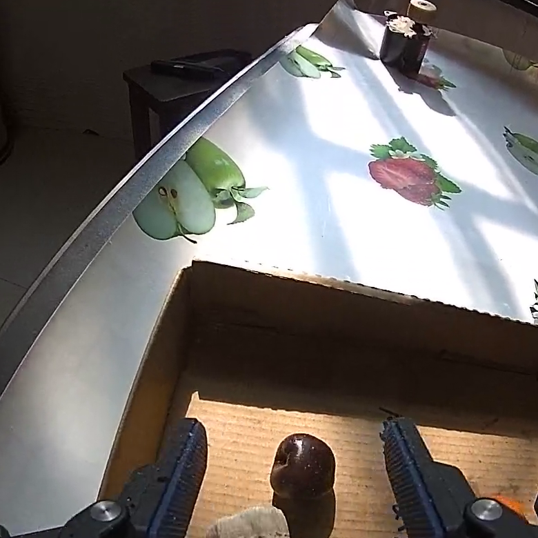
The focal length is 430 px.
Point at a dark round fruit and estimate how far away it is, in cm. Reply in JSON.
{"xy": [304, 466], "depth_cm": 15.0}
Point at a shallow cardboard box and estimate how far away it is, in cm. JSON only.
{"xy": [262, 357], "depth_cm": 19.5}
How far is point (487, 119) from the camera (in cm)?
41.4
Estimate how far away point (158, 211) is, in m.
0.216
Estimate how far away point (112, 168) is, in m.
1.411
